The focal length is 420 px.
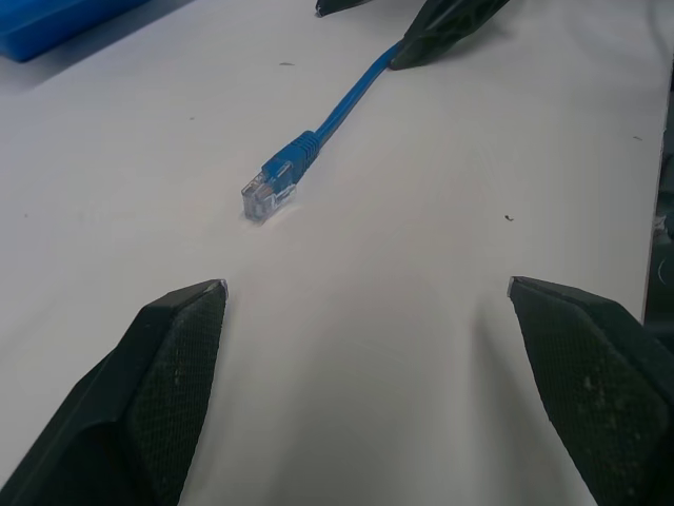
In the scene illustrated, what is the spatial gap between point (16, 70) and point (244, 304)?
180mm

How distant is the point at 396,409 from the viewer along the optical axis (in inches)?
3.93

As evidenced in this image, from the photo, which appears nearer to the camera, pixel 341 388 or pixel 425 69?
pixel 341 388

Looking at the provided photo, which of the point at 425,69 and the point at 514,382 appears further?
the point at 425,69

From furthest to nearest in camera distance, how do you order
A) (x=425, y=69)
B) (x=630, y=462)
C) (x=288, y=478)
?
1. (x=425, y=69)
2. (x=288, y=478)
3. (x=630, y=462)

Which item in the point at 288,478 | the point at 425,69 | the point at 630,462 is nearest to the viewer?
the point at 630,462

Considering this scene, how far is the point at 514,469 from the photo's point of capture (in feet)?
0.301

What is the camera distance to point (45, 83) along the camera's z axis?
0.616ft

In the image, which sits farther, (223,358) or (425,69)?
(425,69)

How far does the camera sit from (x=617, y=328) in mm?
67

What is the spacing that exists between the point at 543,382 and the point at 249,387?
66 mm

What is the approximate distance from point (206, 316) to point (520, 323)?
70 mm

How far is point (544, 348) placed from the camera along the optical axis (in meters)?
0.084

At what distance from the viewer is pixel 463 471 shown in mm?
92

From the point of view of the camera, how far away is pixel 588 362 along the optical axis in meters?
0.069

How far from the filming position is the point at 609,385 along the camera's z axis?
0.064m

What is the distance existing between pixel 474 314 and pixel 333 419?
0.159 ft

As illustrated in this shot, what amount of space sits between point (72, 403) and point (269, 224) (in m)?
0.082

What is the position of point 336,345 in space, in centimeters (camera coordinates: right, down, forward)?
(0.0, 2.4, 10.9)

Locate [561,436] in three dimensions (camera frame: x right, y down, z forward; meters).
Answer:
(0.042, 0.034, 0.077)

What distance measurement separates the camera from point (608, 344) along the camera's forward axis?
65 mm

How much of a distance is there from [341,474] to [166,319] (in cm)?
5.1

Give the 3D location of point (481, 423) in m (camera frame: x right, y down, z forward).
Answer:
(0.034, 0.040, 0.098)
